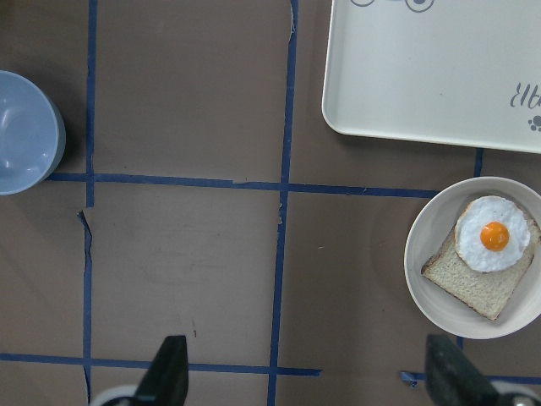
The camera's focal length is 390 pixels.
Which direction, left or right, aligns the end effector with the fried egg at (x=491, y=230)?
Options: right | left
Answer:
right
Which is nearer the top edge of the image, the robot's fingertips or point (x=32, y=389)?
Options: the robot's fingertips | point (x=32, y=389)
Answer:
the robot's fingertips
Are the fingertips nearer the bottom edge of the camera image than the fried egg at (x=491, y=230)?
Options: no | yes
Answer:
yes
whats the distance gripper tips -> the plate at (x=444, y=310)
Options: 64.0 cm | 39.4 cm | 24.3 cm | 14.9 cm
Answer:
39.4 cm
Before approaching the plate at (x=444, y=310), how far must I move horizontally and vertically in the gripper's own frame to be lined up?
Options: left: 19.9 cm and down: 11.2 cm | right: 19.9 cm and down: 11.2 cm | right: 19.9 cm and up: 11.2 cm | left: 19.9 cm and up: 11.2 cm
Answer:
right: 19.9 cm and down: 11.2 cm
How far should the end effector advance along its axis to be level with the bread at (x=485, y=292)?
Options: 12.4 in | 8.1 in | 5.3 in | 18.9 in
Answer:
12.4 in
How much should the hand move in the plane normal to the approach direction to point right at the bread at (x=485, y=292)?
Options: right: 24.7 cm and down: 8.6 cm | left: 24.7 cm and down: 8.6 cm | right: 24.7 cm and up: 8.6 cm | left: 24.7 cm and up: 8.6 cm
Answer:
right: 24.7 cm and down: 8.6 cm
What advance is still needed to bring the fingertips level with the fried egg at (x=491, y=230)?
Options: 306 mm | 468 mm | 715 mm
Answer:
306 mm
